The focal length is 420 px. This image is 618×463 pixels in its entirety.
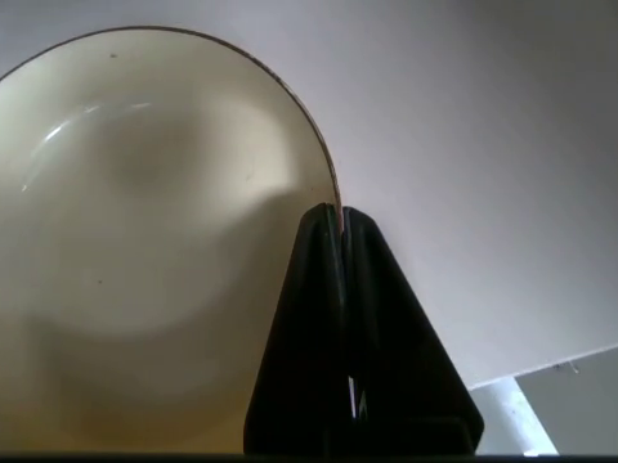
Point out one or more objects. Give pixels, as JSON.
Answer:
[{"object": "small plate", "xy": [102, 232]}]

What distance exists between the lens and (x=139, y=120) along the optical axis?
0.593 feet

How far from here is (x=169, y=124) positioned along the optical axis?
7.11 inches

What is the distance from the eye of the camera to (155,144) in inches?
7.06

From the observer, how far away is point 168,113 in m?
0.18
